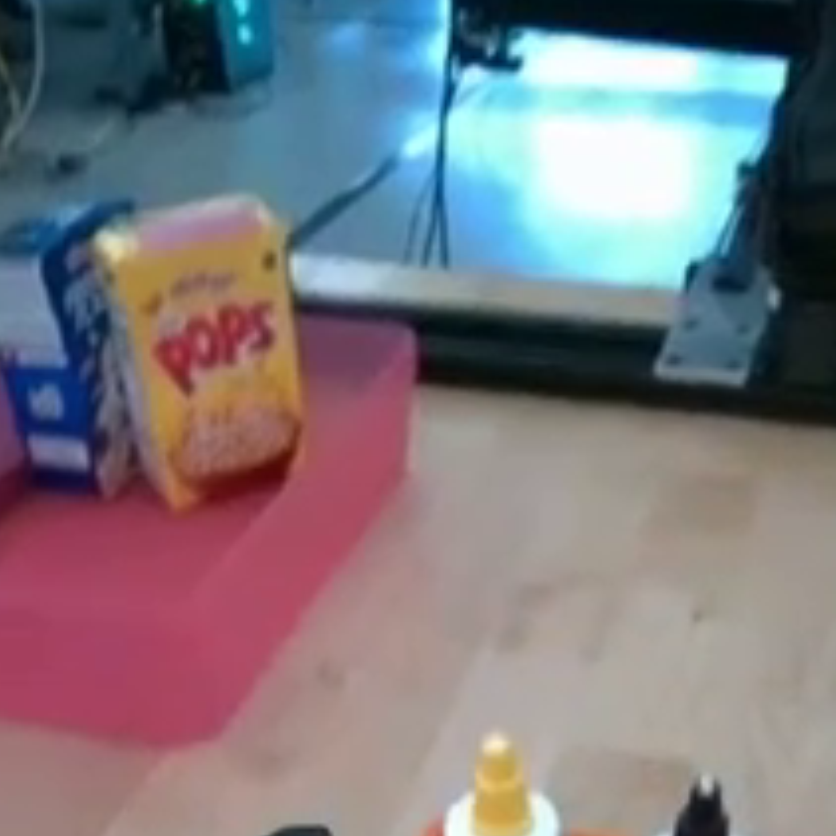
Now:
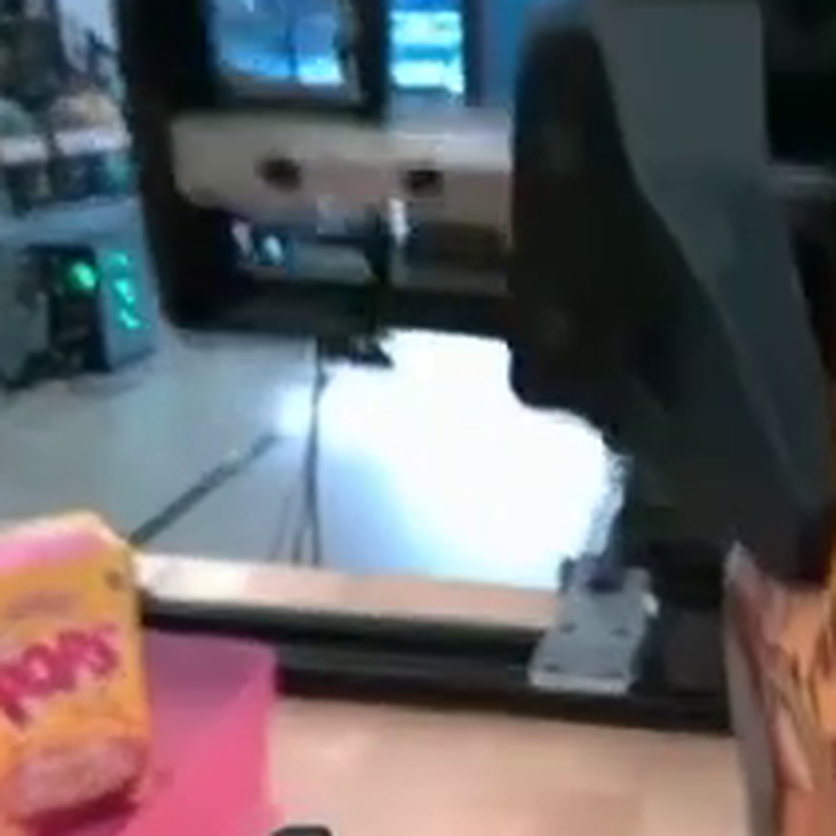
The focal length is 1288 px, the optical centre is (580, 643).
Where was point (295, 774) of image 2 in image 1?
[433, 452]
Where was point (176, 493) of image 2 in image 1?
[303, 215]
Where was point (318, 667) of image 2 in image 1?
[455, 357]
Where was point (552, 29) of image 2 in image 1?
moved
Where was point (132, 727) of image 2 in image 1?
[287, 400]
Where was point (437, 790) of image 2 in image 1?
[565, 469]
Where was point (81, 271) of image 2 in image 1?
out of view
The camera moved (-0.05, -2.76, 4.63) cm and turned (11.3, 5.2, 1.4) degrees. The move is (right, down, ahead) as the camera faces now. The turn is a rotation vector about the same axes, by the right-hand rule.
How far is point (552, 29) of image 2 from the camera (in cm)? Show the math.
Match in image 1: it moved, so can't triangulate
Depth ≈ 15.4 cm
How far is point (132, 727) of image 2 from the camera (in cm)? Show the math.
Match in image 1: (287, 400)
Lens distortion: small
Without the rotation = (287, 400) rotated by (-11.3, -5.2, -1.4) degrees = (164, 663)
Disparity in y = 663 − 727 = -64 px
Pixels from centre = 663 − 643 = 20 px
Depth = (focal length × move down − pixels from centre × move ahead) ÷ disparity = (1288 × (-2.76) − 20 × 4.63) ÷ (-64) = (-3554.88 − 92.6) ÷ (-64) = -3647.48 ÷ (-64) = 57.0 cm
